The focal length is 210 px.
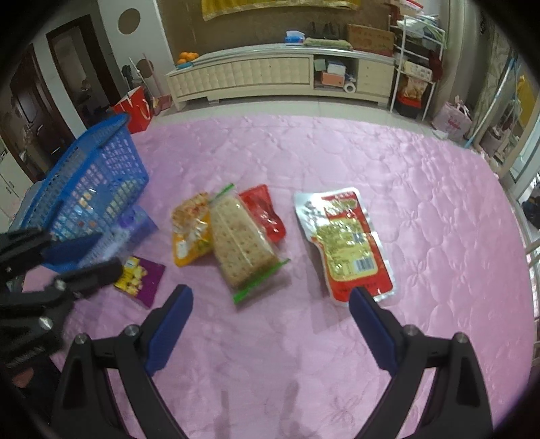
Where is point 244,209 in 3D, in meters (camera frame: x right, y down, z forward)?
(-0.030, -0.023, 0.236)

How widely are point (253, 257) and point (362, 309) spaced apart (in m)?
0.13

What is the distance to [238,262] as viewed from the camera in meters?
0.20

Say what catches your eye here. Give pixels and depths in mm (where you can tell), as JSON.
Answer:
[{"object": "red packet", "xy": [263, 209], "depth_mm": 237}, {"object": "cracker pack", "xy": [243, 243], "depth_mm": 211}, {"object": "red bag", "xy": [135, 108], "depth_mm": 1179}, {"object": "red-and-silver pouch", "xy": [344, 243], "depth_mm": 210}, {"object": "orange snack bag", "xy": [190, 229], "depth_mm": 228}, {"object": "metal rack", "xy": [402, 47]}]

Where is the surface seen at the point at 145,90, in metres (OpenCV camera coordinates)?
(-1.173, -1.308, 1.341)

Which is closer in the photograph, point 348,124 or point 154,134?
point 348,124

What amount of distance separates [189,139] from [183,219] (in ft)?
0.69

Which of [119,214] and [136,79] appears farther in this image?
[136,79]

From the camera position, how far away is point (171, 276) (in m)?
0.22

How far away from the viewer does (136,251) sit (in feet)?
0.79

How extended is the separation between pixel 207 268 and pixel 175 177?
178 mm

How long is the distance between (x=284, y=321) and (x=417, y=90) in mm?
1672

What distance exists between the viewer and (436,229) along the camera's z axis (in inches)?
8.30

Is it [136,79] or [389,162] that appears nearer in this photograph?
[389,162]

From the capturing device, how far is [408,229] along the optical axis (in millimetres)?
217

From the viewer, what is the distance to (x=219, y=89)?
1.29m

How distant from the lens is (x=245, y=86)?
1.25 metres

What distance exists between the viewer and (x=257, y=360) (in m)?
0.17
